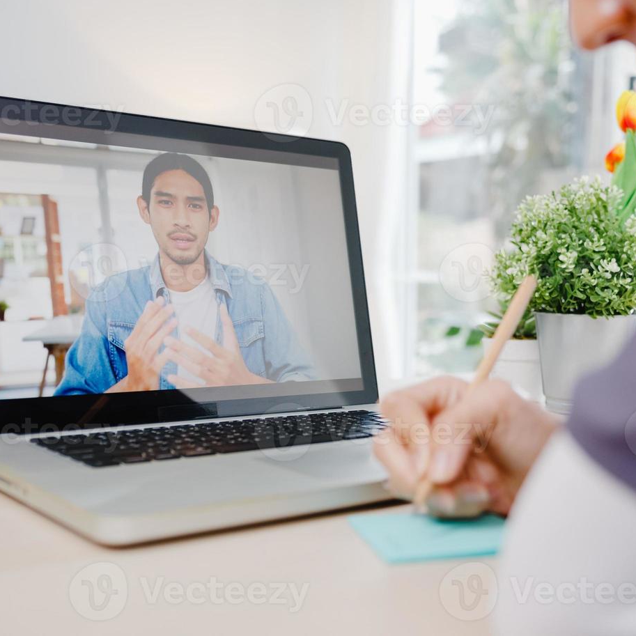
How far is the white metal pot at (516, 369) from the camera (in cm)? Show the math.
Endpoints: (533, 339), (533, 400)
Actual size ~ 8.7 cm
Apparent size = 400 - 339 = 61 px
Focal length ~ 750 px
Depth = focal length * actual size / apparent size = 750 * 8.7 / 61 = 107.0 cm
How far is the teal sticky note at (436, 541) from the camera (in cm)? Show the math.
Endpoints: (351, 527), (505, 527)
Actual size ~ 9.8 cm
Apparent size = 505 - 351 = 154 px
Depth = focal length * actual size / apparent size = 750 * 9.8 / 154 = 47.7 cm
